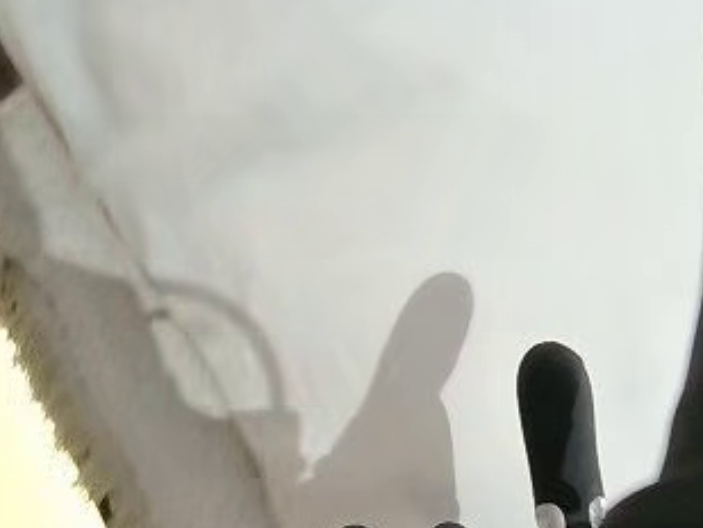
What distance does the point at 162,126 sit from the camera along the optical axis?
241 millimetres

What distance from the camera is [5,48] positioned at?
258 mm

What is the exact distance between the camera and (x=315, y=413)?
214 mm

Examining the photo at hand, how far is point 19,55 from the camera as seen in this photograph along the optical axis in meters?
0.254

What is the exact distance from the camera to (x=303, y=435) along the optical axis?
0.215m

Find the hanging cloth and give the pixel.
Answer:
[365, 165]
